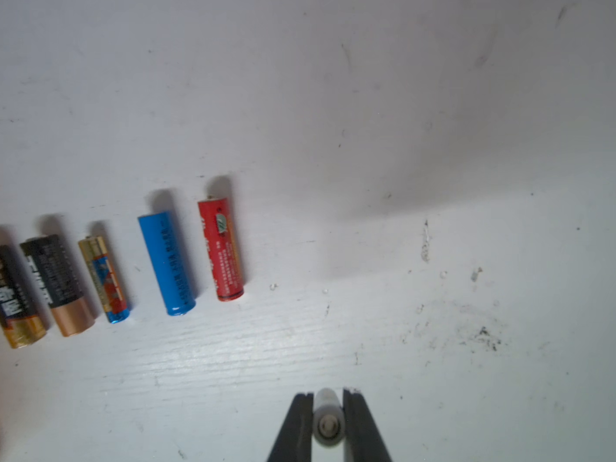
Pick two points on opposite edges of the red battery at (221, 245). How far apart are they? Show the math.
Real size ≈ 4.6 cm
Edges: (212, 199), (233, 300)
Size in pixels = √((233 - 212)² + (300 - 199)²) = 103 px
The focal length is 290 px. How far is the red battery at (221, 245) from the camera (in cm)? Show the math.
Depth = focal length · real size / size in pixels = 290 · 4.6 / 103 = 13.0 cm
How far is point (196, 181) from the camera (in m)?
0.141
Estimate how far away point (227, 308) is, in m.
0.157
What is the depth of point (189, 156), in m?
0.139
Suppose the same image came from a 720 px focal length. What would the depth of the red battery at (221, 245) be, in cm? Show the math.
Depth = focal length · real size / size in pixels = 720 · 4.6 / 103 = 32.2 cm
